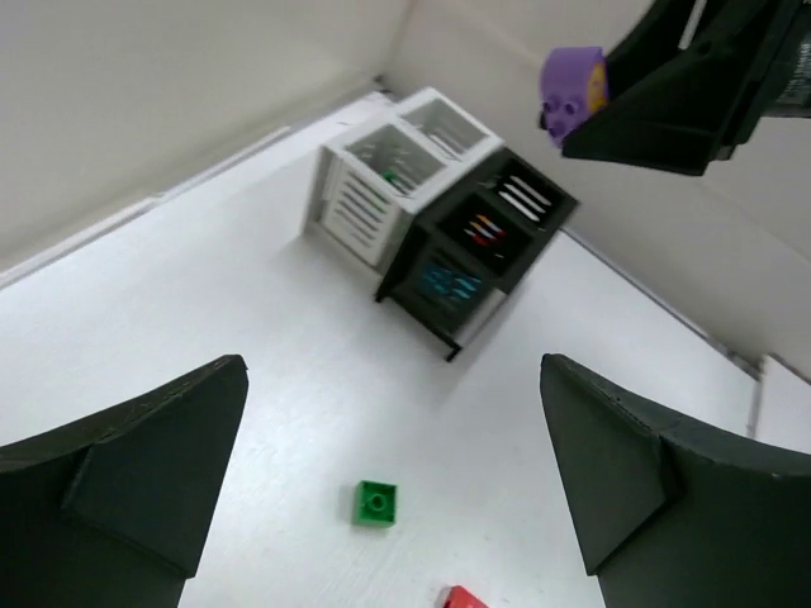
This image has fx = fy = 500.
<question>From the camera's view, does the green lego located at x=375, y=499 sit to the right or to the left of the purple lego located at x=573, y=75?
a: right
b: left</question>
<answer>b</answer>
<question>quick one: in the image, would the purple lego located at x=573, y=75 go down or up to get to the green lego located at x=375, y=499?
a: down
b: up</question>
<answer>a</answer>
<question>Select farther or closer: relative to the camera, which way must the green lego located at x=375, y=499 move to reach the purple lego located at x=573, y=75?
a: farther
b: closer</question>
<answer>b</answer>
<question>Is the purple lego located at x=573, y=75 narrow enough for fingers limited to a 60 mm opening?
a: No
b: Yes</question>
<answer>b</answer>
